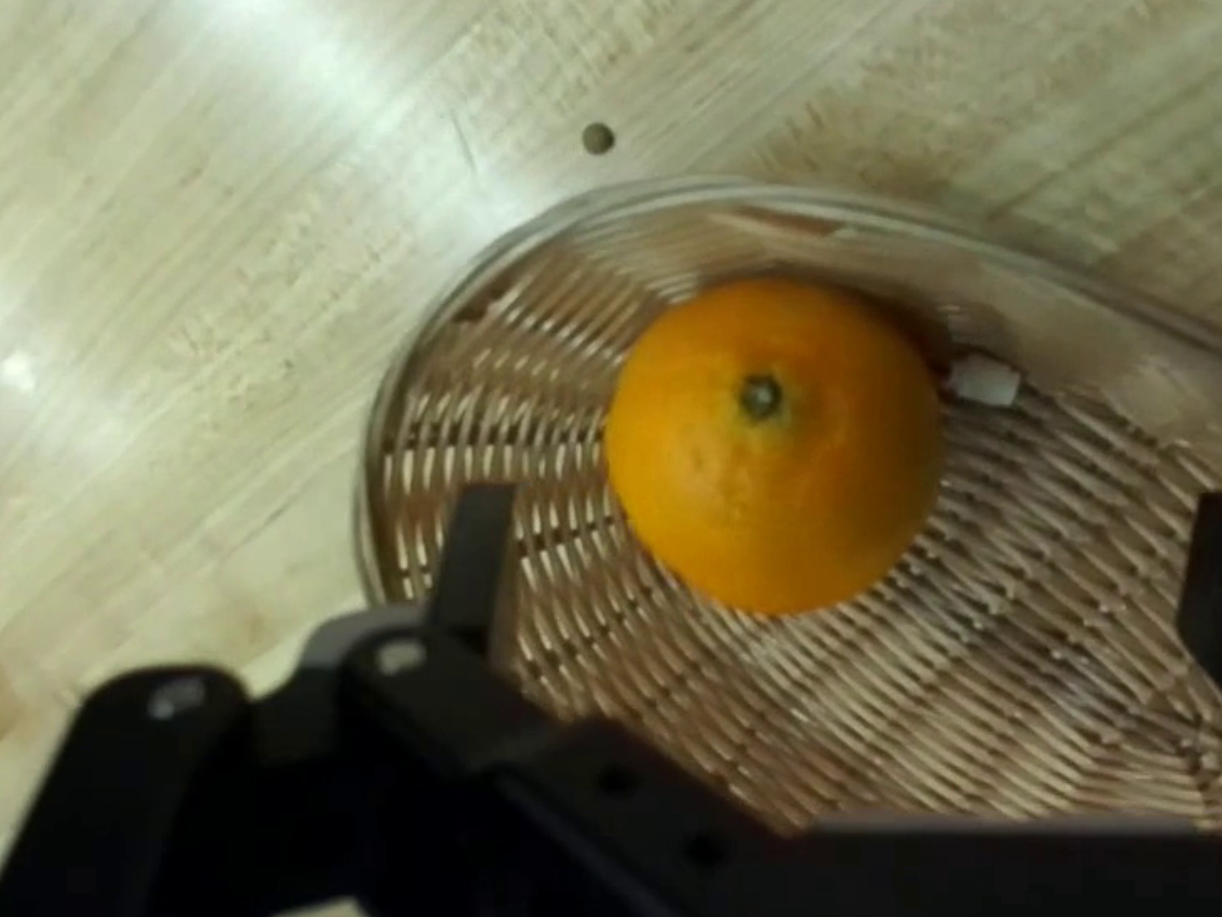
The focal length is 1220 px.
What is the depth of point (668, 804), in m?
0.087
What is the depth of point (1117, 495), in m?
0.222
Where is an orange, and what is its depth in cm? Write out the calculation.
Position in the image: (775, 460)
Opposite edges: (772, 276), (772, 617)
Span in pixels = 617 − 276 = 341 px
Physical span ≈ 5.8 cm
Depth = focal length × physical span / span in pixels = 1220 × 5.8 / 341 = 20.8 cm
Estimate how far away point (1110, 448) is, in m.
0.221
